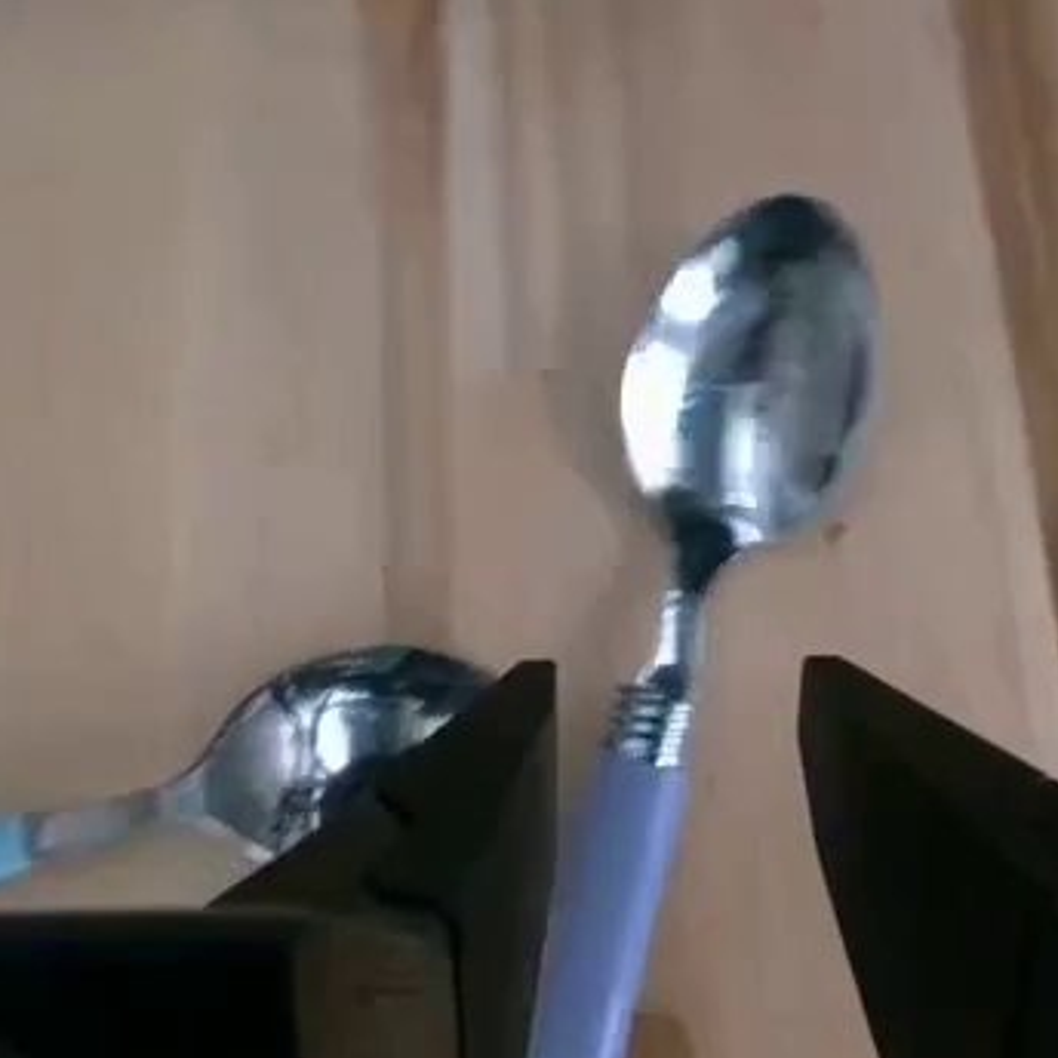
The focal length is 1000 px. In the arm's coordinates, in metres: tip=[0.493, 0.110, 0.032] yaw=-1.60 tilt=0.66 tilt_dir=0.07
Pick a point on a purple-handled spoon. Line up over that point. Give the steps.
Purple-handled spoon: pixel (647, 715)
Going straight down, the gripper lands at: (683, 733)
Gap right in the picture ≈ -0.005 m
Gap up in the picture ≈ 0.003 m
Picture right, in the arm's axes = (cos(yaw), sin(yaw)) = (cos(-1.60), sin(-1.60)) = (-0.029, -1.000)
Picture up, in the arm's axes = (-sin(yaw), cos(yaw)) = (1.000, -0.029)
Move = gap right × picture right + gap up × picture up = -0.005 × (-0.029, -1.000) + 0.003 × (1.000, -0.029) = (0.003, 0.005) m
Goal = tip + move = (0.493, 0.110) + (0.003, 0.005) = (0.496, 0.115) m
Length of the move = √(0.003² + 0.005²) = 0.006 m
Lined up already (within 0.02 m)? 0.006 < 0.02, so yes
